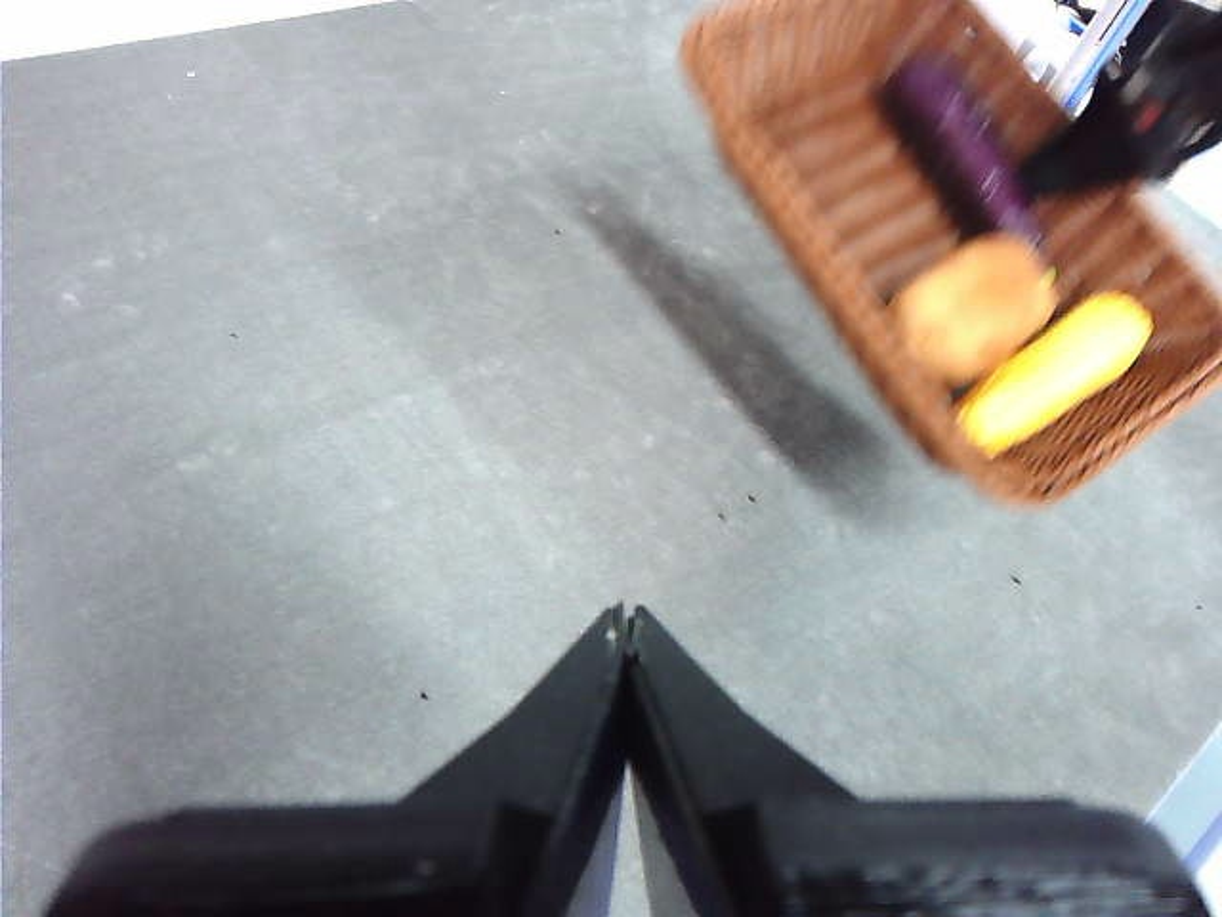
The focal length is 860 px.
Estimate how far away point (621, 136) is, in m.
0.698
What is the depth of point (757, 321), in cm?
59.6
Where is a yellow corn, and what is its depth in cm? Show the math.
Location: (1053, 369)
Endpoints: (1032, 342), (1078, 404)
Span in pixels = sqrt((1078 - 1032)^2 + (404 - 342)^2) = 77 px
True span ≈ 3.7 cm
Distance from the camera = focal length * true span / span in pixels = 860 * 3.7 / 77 = 41.3 cm
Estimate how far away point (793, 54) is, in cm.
48.9
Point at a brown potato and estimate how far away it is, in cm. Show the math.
Location: (974, 308)
Endpoints: (939, 261), (1011, 354)
Span in pixels = sqrt((1011 - 939)^2 + (354 - 261)^2) = 118 px
True span ≈ 6.1 cm
Distance from the camera = focal length * true span / span in pixels = 860 * 6.1 / 118 = 44.5 cm
